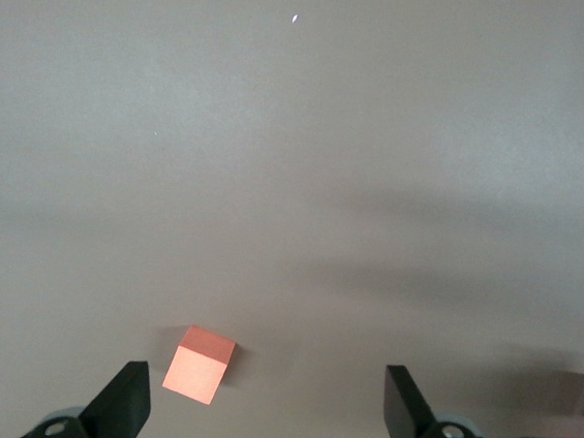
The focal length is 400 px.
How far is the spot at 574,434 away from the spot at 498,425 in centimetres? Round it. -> 11 cm
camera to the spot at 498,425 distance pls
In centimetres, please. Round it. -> 54 cm
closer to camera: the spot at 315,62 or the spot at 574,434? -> the spot at 315,62
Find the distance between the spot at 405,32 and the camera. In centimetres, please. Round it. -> 46 cm
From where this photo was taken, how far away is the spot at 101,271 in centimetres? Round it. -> 51 cm
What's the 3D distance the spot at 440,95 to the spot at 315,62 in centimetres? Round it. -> 15 cm
